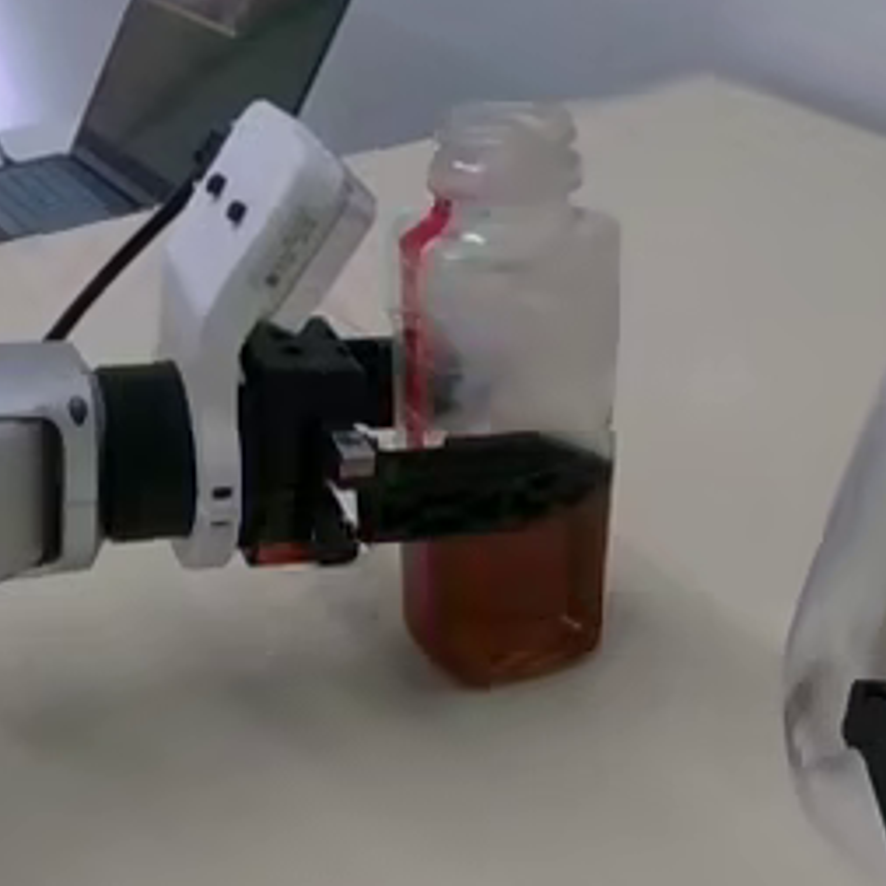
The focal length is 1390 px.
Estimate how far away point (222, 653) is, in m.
0.421
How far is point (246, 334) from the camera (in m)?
0.347
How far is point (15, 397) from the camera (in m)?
0.331
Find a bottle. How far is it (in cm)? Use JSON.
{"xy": [513, 320], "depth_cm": 34.2}
